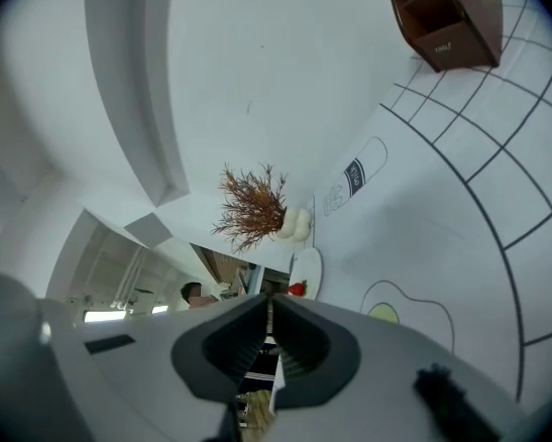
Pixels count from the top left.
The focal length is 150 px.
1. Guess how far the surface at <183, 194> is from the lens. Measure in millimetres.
825 millimetres
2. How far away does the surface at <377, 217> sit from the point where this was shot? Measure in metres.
0.195 metres
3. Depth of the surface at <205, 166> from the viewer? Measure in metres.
0.622 metres
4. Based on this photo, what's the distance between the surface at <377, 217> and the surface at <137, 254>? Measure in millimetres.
3543 millimetres
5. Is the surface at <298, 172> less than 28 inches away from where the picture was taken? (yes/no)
yes
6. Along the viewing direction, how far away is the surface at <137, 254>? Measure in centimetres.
228.2 centimetres
